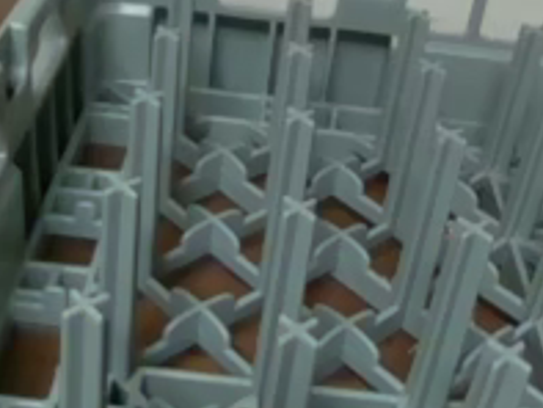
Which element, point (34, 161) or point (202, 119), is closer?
point (34, 161)

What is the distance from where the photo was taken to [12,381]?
0.311 meters

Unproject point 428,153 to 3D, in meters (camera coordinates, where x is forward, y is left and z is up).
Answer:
(0.401, -0.070, 0.023)

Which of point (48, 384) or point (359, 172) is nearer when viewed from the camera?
point (48, 384)

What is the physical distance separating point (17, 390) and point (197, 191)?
131 mm

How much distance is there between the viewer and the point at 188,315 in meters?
0.324

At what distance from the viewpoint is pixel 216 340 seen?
0.320m

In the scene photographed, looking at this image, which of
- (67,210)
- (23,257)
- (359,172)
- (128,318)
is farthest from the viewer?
(359,172)

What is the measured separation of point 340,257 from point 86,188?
4.51 inches

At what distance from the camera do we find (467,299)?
28.0 centimetres

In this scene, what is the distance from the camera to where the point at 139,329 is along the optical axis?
0.332 metres

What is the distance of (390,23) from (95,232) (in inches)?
6.93

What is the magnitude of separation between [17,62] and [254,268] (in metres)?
0.123

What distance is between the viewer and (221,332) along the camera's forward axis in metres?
0.319

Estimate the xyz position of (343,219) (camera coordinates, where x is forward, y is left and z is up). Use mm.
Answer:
(414, -33, -6)

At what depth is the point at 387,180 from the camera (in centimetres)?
44.6

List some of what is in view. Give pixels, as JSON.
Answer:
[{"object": "grey rack", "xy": [500, 279]}]

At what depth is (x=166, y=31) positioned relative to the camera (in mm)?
398
